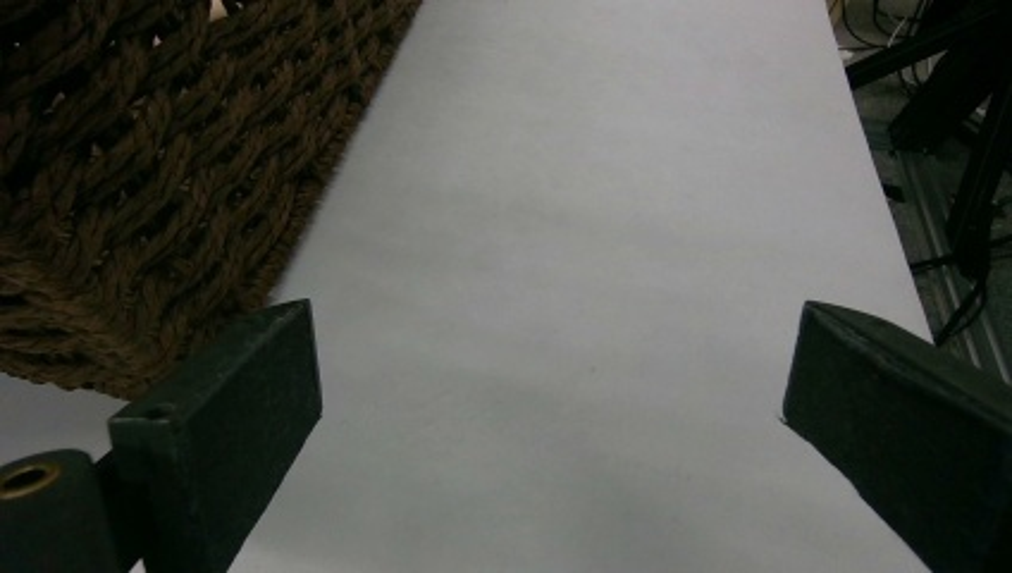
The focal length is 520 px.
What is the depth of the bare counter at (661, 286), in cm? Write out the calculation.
Actual size: about 20.1 cm
Edge pixels: (280, 286), (912, 286)
Size in the image = 912 - 280 = 632 px
Depth = focal length * actual size / size in the image = 520 * 20.1 / 632 = 16.5 cm
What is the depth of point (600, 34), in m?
0.242
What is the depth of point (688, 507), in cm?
12.7
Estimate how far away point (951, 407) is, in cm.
6.2
